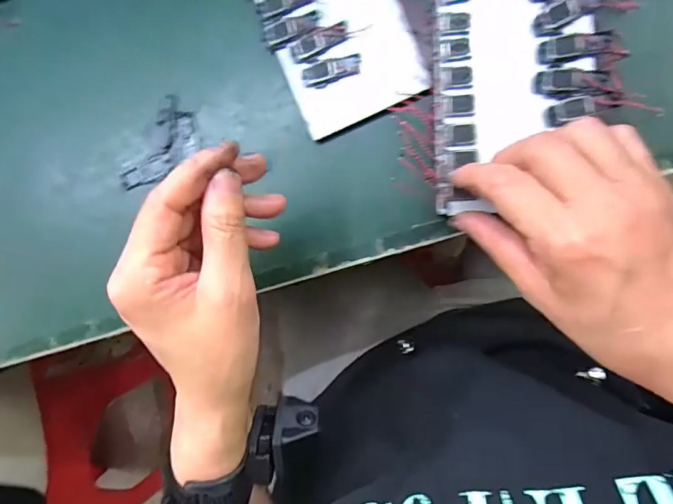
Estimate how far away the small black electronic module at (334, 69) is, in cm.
28.8
